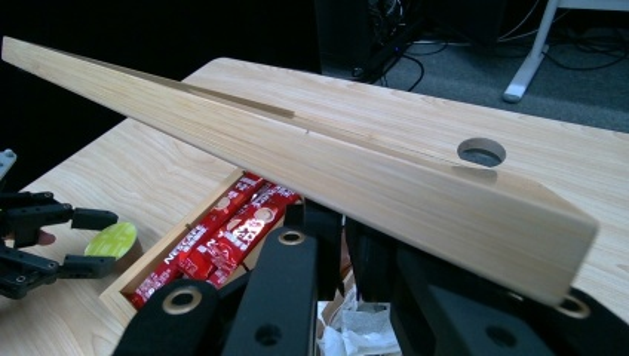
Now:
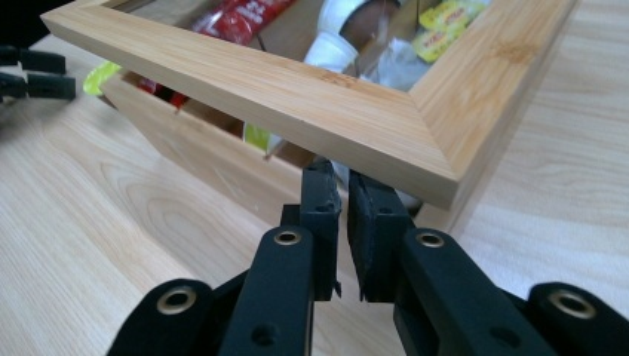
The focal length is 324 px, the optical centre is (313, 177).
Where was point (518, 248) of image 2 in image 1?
out of view
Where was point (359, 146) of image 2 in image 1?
out of view
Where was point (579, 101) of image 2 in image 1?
hidden
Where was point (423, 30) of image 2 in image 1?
hidden
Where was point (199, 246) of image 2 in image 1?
out of view
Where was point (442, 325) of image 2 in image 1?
on the gripper
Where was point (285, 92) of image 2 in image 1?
out of view
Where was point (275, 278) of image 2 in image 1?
on the gripper
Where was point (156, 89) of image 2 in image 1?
hidden
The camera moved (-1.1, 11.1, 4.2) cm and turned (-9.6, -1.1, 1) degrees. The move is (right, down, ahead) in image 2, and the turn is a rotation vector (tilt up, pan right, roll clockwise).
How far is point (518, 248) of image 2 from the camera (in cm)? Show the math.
Same point in image 1: out of view, so can't triangulate
Estimated depth ≈ 17.1 cm
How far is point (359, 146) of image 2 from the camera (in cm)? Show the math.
Same point in image 1: out of view, so can't triangulate
Estimated depth ≈ 8.5 cm
